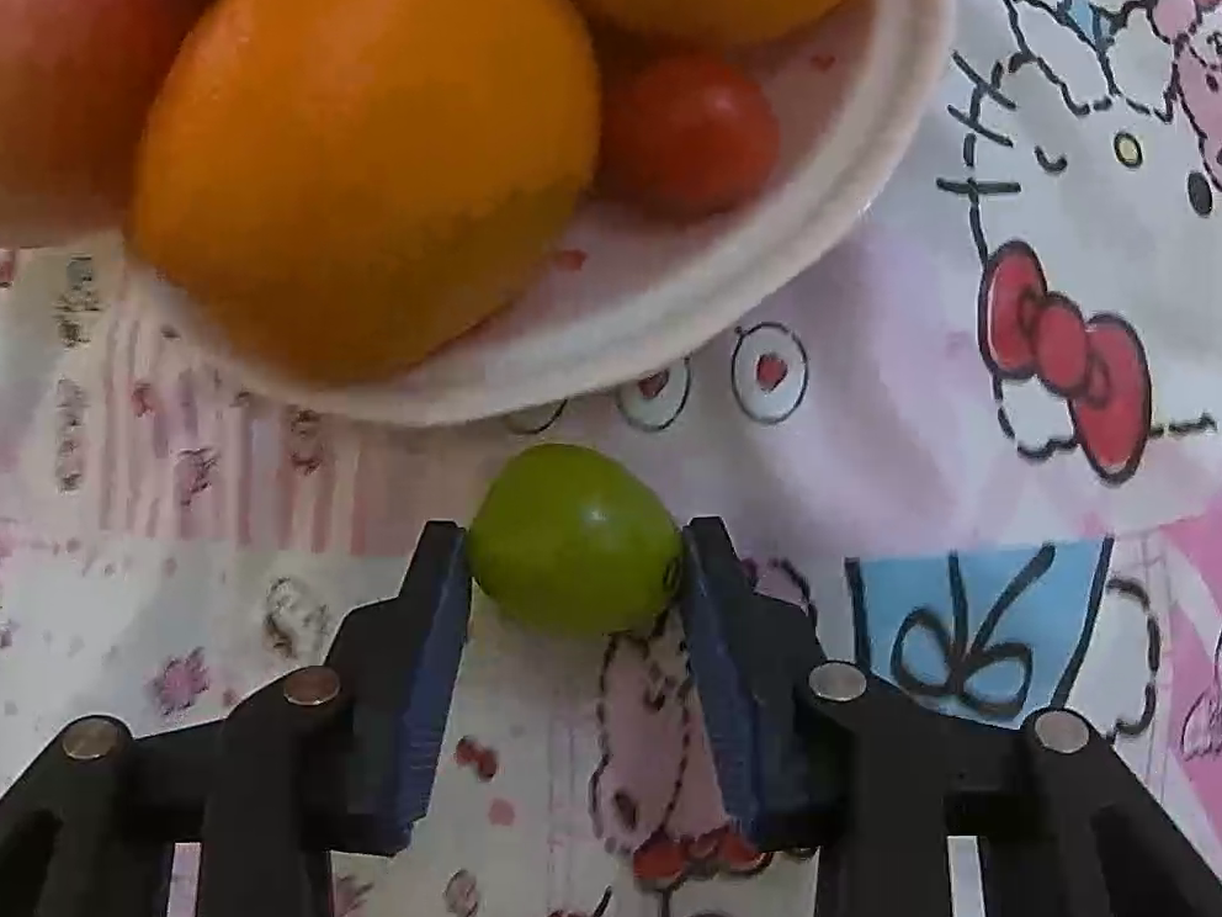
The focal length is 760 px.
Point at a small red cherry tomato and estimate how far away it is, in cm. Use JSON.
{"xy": [686, 131], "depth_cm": 12.1}
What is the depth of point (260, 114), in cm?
9.3
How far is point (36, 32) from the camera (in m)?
0.087
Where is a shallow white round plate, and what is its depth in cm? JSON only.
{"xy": [899, 74], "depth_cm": 11.7}
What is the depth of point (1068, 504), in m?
0.111
